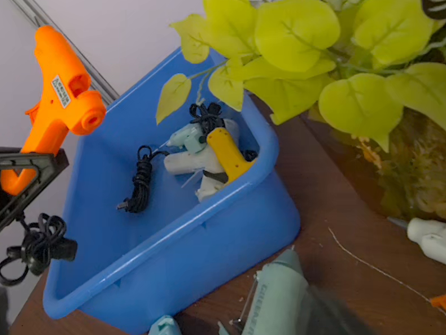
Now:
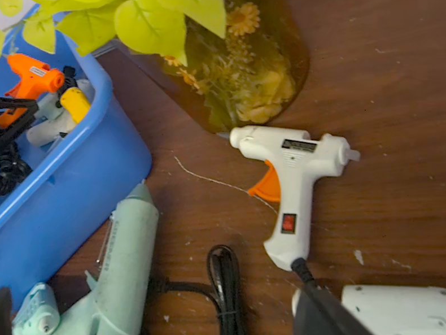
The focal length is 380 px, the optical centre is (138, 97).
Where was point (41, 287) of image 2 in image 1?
[169, 321]
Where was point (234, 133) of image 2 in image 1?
[414, 225]
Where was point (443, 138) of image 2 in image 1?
out of view
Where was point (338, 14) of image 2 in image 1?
out of view
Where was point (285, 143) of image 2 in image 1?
out of view
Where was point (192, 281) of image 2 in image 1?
out of view
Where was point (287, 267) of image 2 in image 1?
out of view
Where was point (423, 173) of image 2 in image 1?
out of view
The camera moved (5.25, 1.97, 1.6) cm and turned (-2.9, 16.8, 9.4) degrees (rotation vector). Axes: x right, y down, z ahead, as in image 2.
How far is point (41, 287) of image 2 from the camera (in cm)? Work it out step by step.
In image 1: (169, 321)
Lens distortion: small, but non-square pixels can throw off triangulation
Depth by eye ≈ 42.2 cm
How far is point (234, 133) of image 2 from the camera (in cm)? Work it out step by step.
In image 1: (414, 225)
Lens distortion: small, but non-square pixels can throw off triangulation
Depth by eye ≈ 37.3 cm
